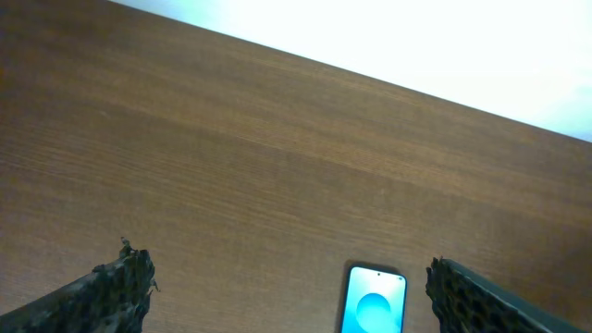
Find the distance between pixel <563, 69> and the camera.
Around 361 millimeters.

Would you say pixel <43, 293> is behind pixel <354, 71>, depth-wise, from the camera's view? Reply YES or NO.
NO.

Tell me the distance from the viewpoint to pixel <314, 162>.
Around 412 millimeters.

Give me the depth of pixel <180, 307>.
Around 342 millimeters.

